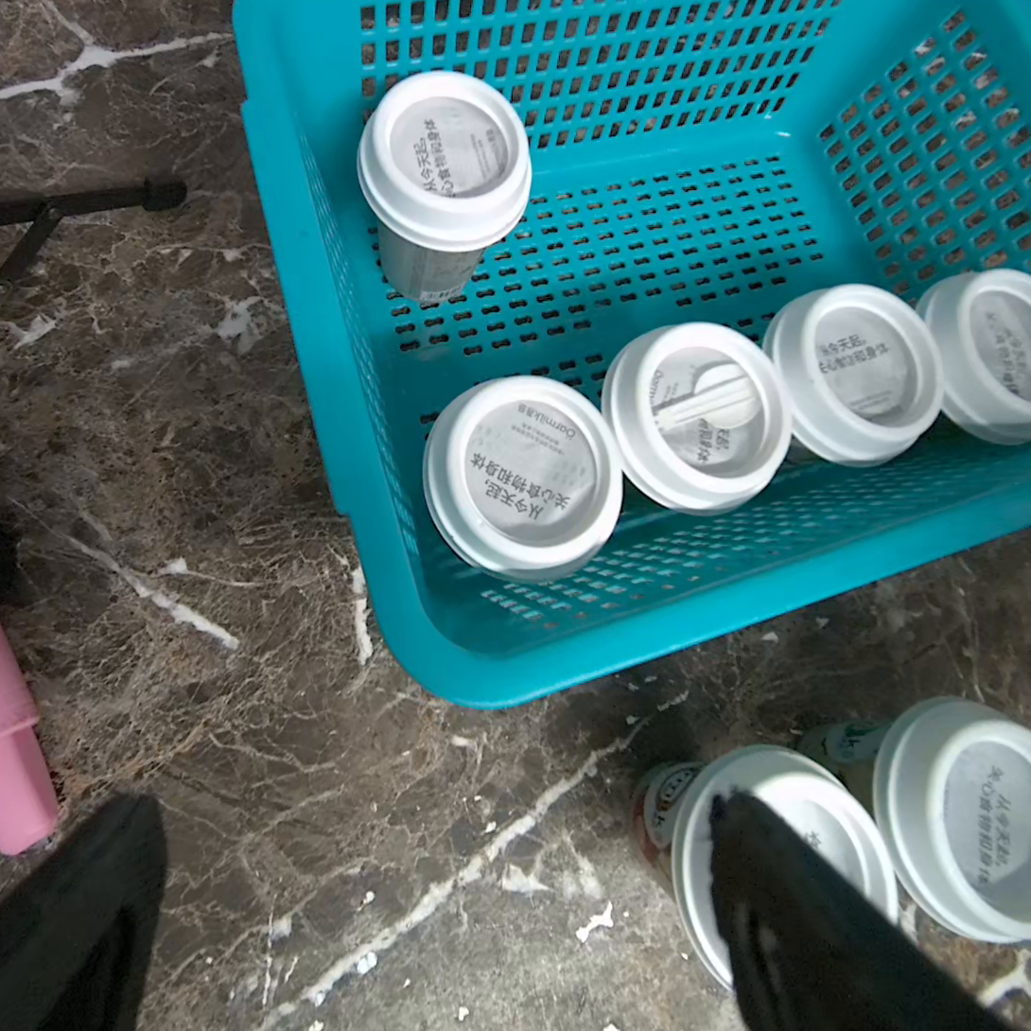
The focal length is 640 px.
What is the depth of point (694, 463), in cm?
23.7
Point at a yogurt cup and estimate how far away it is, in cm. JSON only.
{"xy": [442, 153], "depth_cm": 25.4}
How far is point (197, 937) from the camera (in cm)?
24.0
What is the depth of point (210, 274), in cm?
31.1
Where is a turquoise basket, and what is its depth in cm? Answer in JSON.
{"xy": [801, 97], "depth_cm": 36.3}
